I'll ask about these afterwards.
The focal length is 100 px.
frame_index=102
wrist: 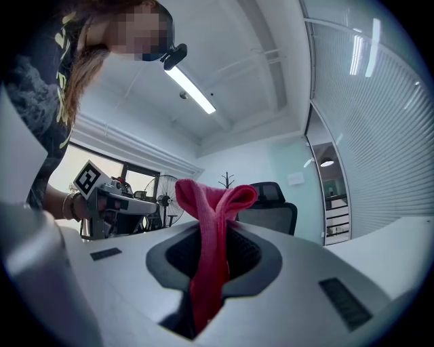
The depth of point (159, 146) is 2.4 m.
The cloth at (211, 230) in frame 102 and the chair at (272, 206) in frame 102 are 0.9 m apart.
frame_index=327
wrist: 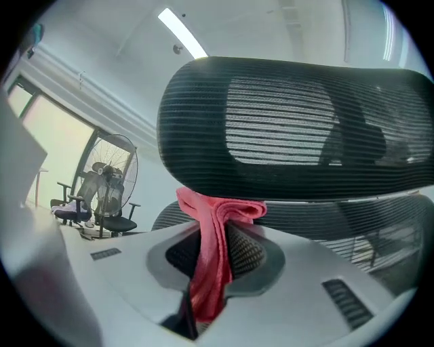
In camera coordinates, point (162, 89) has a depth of 1.9 m.
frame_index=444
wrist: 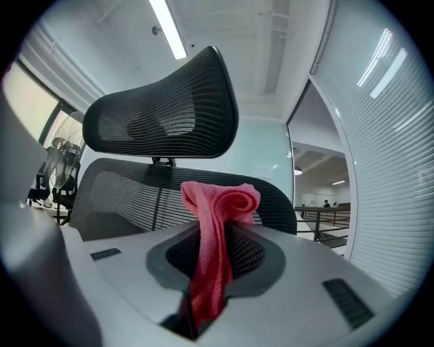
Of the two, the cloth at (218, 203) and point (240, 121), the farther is point (240, 121).
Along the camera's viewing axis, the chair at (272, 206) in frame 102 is 0.8 m out.
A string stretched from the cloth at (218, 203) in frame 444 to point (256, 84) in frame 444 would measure 2.6 m.
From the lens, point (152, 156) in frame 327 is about 2.0 m away.
